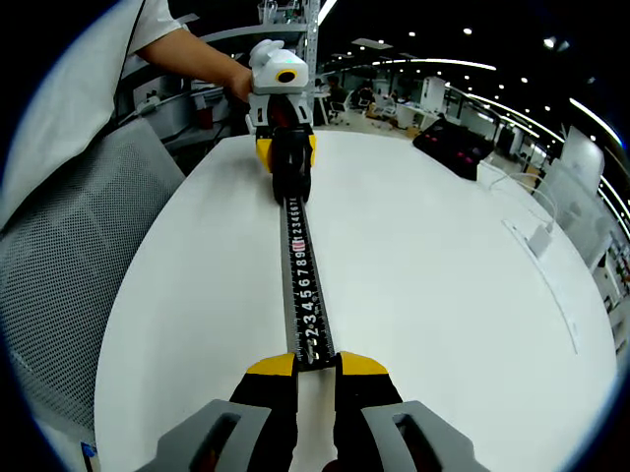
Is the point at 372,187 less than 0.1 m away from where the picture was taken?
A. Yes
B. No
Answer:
B
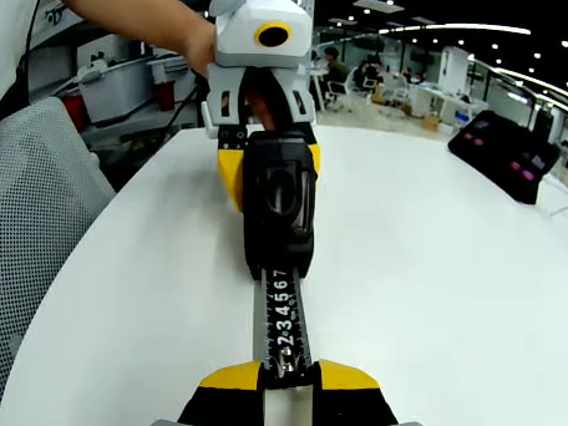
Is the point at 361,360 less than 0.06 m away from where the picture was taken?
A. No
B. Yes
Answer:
A
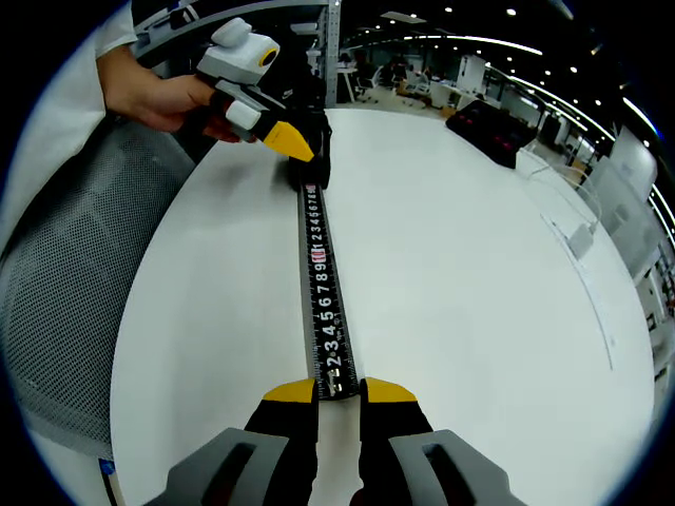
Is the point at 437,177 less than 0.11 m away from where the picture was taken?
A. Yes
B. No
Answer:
B
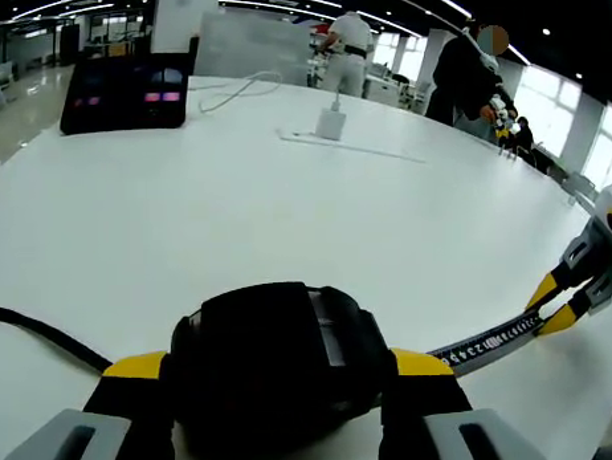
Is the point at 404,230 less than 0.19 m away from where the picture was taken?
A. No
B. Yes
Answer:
A
